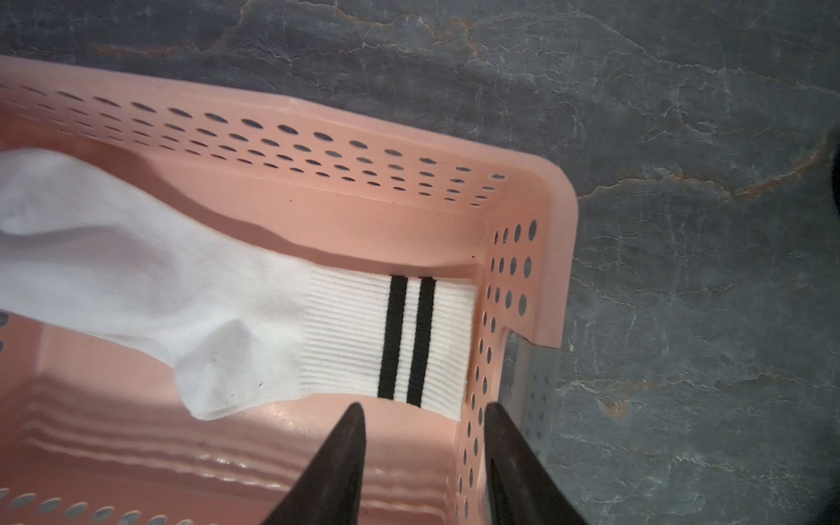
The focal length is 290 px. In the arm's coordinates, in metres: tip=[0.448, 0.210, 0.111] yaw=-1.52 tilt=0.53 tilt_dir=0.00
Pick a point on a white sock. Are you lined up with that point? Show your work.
White sock: at (182, 291)
Going straight down, the gripper lands at: (420, 354)
Gap right in the image ≈ -0.137 m
Gap up in the image ≈ 0.035 m
Image right, in the arm's axes = (cos(yaw), sin(yaw)) = (cos(-1.52), sin(-1.52)) = (0.051, -0.999)
Image up, in the arm's axes = (-sin(yaw), cos(yaw)) = (0.999, 0.051)
Move = gap right × image right + gap up × image up = -0.137 × (0.051, -0.999) + 0.035 × (0.999, 0.051) = (0.028, 0.139) m
Target = tip + move = (0.448, 0.210) + (0.028, 0.139) = (0.476, 0.349) m
Distance to move = √(0.028² + 0.139²) = 0.142 m
Lined up (within 0.02 m)? 0.142 ≥ 0.02, so no
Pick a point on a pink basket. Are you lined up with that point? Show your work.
Pink basket: at (556, 254)
Going straight down, the gripper lands at: (420, 354)
Gap right in the image ≈ 0.049 m
Gap up in the image ≈ 0.052 m
Image right, in the arm's axes = (cos(yaw), sin(yaw)) = (cos(-1.52), sin(-1.52)) = (0.051, -0.999)
Image up, in the arm's axes = (-sin(yaw), cos(yaw)) = (0.999, 0.051)
Move = gap right × image right + gap up × image up = 0.049 × (0.051, -0.999) + 0.052 × (0.999, 0.051) = (0.054, -0.046) m
Target = tip + move = (0.448, 0.210) + (0.054, -0.046) = (0.502, 0.164) m
Distance to move = √(0.054² + (-0.046)²) = 0.071 m
Lined up (within 0.02 m)? 0.071 ≥ 0.02, so no
